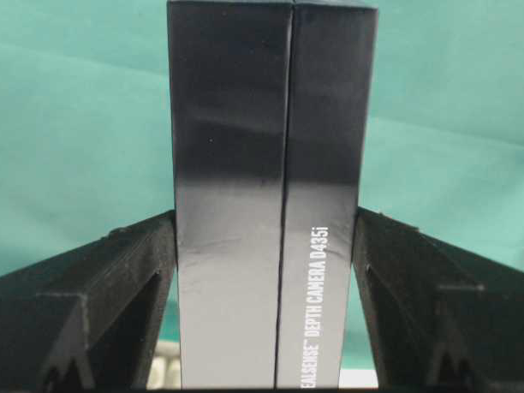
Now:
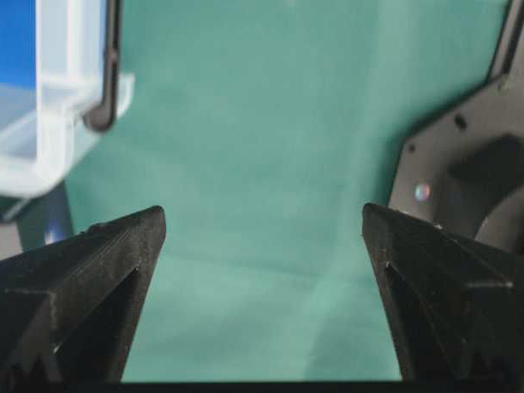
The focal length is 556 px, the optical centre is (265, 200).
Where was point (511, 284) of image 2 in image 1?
on the gripper
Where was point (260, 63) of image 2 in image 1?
out of view
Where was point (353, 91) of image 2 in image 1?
out of view
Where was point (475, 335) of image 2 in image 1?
on the gripper
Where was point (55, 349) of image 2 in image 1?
on the gripper
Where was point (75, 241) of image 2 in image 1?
on the gripper
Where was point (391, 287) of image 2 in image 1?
on the gripper
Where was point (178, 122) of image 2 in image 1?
out of view
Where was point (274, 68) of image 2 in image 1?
out of view
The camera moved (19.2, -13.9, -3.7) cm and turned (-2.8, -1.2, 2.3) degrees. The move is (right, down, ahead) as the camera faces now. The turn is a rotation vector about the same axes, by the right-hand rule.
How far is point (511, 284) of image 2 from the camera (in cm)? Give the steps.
Match in image 1: it moves with the camera, so can't triangulate
Estimated depth ≈ 9.2 cm
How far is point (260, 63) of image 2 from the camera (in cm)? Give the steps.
Match in image 1: out of view, so can't triangulate
Estimated depth ≈ 41.8 cm
